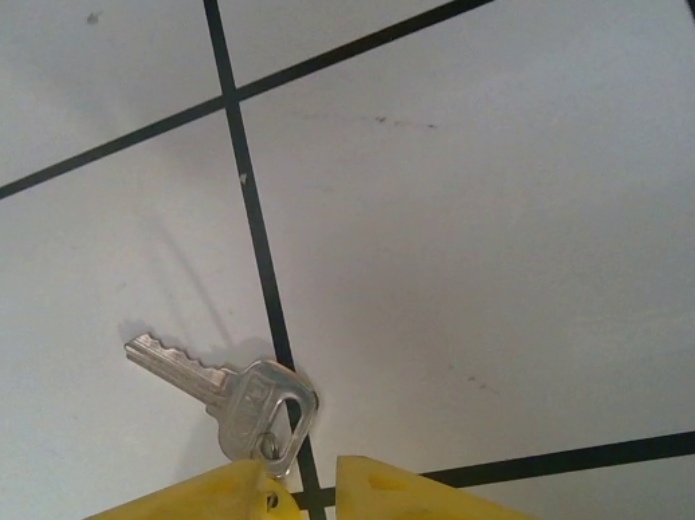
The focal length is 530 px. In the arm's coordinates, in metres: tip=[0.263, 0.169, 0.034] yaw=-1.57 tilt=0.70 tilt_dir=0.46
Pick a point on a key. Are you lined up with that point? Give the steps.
Key: at (243, 398)
Spot straight below the gripper: (340, 461)
Gap right in the image ~ -0.023 m
Gap up in the image ~ 0.014 m
Image right, in the arm's axes = (cos(yaw), sin(yaw)) = (cos(-1.57), sin(-1.57)) = (0.001, -1.000)
Image up, in the arm's axes = (-sin(yaw), cos(yaw)) = (1.000, 0.001)
Move = gap right * image right + gap up * image up = -0.023 * (0.001, -1.000) + 0.014 * (1.000, 0.001) = (0.014, 0.023) m
Goal = tip + move = (0.263, 0.169) + (0.014, 0.023) = (0.277, 0.192) m
Distance to move = sqrt(0.014**2 + 0.023**2) = 0.027 m
Lined up (within 0.02 m)? 0.027 >= 0.02, so no
